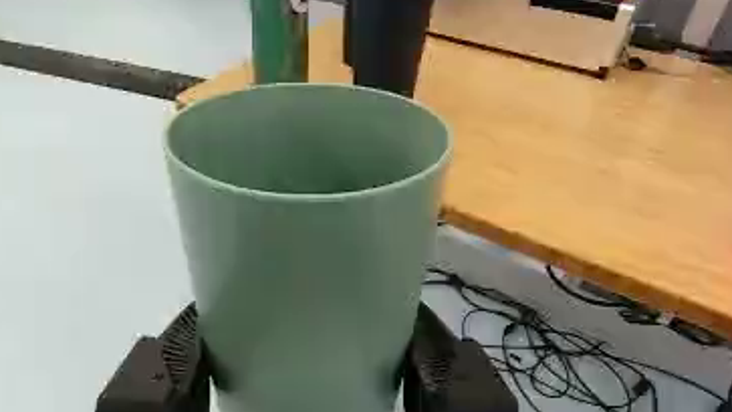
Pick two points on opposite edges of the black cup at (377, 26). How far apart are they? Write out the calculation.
True size ≈ 7.8 cm
Edges: (352, 22), (423, 36)
Size in pixels = √((423 − 352)² + (36 − 22)²) = 72 px
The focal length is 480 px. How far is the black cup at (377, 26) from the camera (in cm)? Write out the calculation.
Distance = focal length × true size ÷ size in pixels = 480 × 7.8 ÷ 72 = 52.0 cm
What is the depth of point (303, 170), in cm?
17.3
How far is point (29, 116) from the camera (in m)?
1.99
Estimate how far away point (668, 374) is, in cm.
107.8
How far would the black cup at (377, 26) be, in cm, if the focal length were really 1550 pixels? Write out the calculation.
Distance = focal length × true size ÷ size in pixels = 1550 × 7.8 ÷ 72 = 167.9 cm
